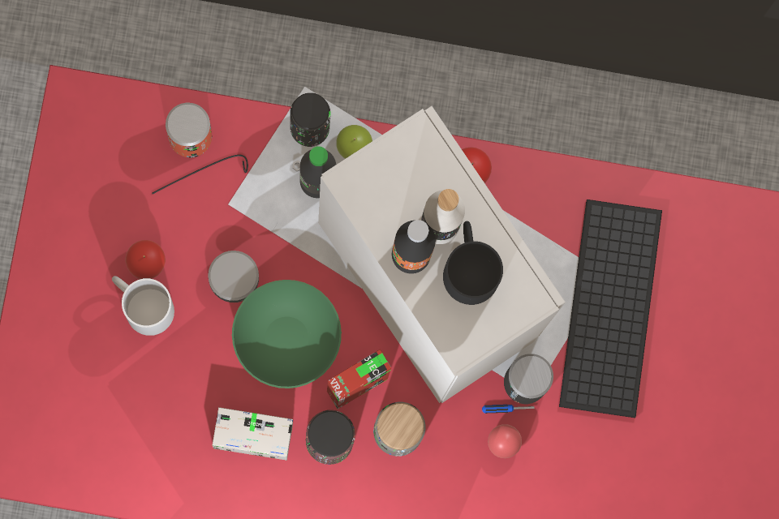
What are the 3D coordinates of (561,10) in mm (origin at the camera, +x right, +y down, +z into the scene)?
(325, -469, 4865)

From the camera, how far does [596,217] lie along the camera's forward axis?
4389 mm

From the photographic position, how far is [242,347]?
4.32m

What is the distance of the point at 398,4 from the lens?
502.5cm

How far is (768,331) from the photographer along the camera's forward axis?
14.396 feet

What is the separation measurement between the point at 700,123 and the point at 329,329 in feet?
4.10

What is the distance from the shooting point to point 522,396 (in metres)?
4.25

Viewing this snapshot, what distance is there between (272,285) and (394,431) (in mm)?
324

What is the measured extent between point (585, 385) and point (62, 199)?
0.94 m

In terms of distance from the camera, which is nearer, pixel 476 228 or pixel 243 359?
pixel 476 228

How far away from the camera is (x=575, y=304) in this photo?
171.99 inches

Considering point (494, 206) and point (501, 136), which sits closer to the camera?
point (494, 206)

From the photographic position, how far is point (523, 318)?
393.6cm

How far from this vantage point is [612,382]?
4.35 meters

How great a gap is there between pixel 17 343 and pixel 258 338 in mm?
405

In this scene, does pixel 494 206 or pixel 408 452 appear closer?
pixel 494 206

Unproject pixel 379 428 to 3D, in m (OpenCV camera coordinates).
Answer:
(-0.017, 0.277, 4.227)

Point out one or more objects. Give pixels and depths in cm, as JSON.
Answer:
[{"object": "bottle", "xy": [413, 246], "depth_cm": 376.9}, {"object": "box", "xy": [252, 433], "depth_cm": 425.4}]
